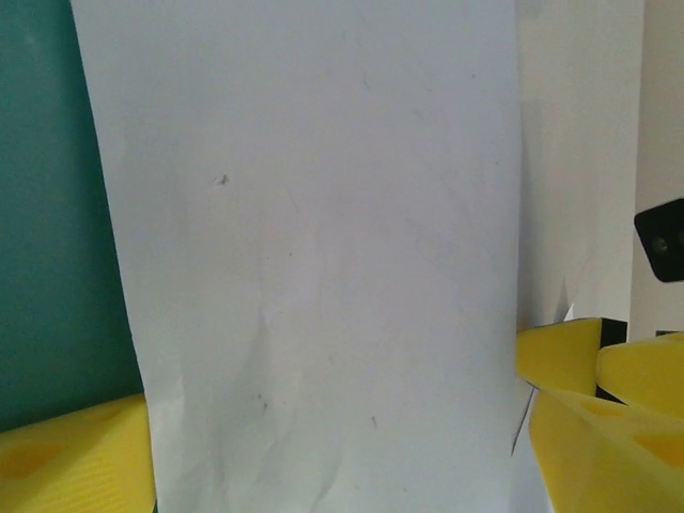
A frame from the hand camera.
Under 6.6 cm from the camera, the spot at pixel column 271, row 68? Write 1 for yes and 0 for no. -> 0
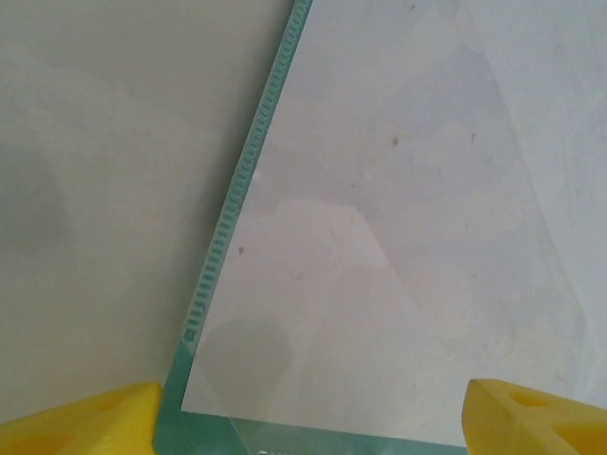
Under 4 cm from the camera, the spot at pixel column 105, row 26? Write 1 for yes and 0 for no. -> 0
